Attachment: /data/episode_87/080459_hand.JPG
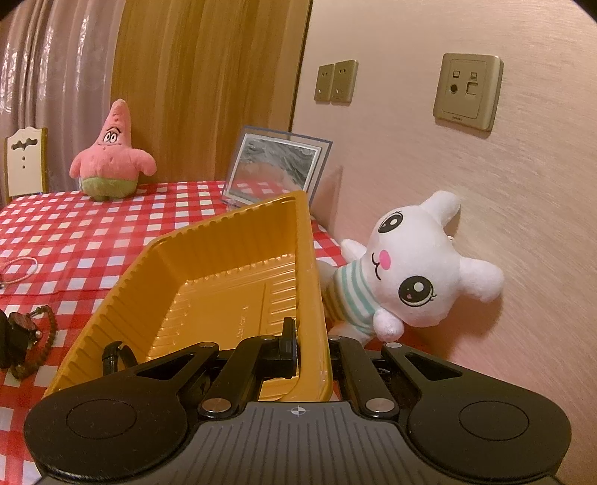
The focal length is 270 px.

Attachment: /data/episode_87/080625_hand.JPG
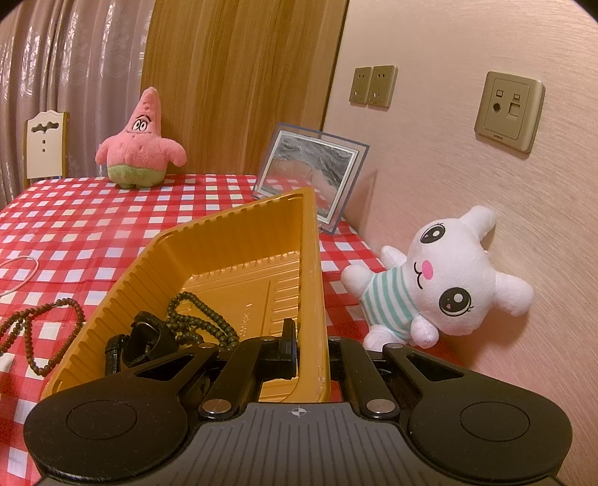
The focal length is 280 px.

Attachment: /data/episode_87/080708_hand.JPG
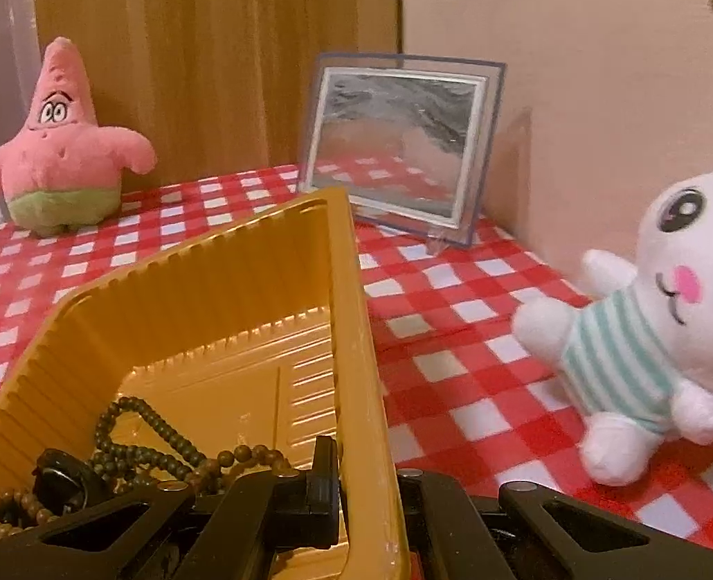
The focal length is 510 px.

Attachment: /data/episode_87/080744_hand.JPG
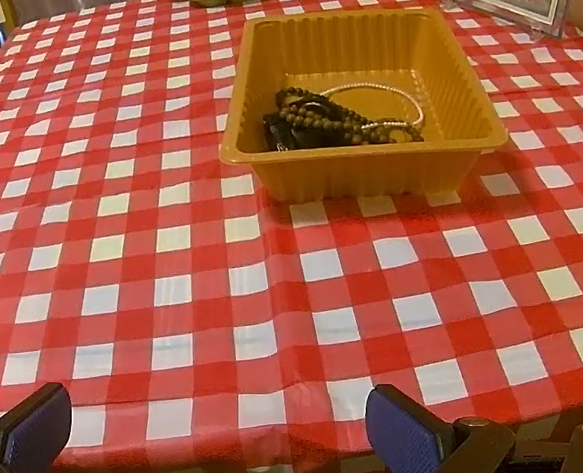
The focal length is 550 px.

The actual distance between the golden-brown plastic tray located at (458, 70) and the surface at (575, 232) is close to 0.174 meters.
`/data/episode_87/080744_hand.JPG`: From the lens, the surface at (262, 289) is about 0.375 meters away.
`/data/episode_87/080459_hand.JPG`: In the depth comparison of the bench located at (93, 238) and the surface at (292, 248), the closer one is the surface at (292, 248).
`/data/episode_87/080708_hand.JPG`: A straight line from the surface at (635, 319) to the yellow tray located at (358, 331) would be 0.155 meters long.
